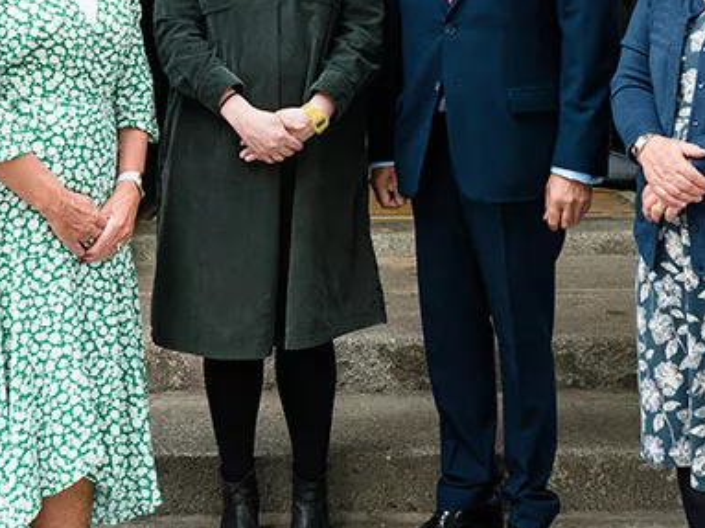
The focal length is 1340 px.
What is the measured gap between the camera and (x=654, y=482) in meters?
3.78

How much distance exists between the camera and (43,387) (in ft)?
9.80

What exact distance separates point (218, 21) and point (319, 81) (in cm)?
30

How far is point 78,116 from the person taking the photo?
9.73ft

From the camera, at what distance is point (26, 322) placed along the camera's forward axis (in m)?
2.94

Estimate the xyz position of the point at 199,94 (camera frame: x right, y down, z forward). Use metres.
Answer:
(-0.36, -0.40, 3.13)

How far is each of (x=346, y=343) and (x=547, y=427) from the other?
3.89ft

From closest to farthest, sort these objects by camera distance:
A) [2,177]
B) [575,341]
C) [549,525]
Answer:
1. [2,177]
2. [549,525]
3. [575,341]

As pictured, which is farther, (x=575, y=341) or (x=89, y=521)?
(x=575, y=341)

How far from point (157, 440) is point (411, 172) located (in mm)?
1194

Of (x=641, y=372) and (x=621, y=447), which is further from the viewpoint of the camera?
(x=621, y=447)

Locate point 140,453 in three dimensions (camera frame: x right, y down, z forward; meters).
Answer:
(-0.49, 0.44, 3.19)

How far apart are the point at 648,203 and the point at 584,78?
46cm

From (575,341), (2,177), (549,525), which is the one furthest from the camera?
(575,341)

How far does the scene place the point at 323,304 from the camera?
10.7 feet

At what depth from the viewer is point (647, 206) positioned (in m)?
2.77

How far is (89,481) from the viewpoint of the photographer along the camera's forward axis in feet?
10.3

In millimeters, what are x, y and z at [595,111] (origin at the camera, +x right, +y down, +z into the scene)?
(569, -357, 3096)

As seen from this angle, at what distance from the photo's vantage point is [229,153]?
3.20m

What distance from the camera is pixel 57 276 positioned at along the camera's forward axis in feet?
9.75

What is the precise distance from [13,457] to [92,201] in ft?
1.89

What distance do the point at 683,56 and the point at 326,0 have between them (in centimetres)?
88
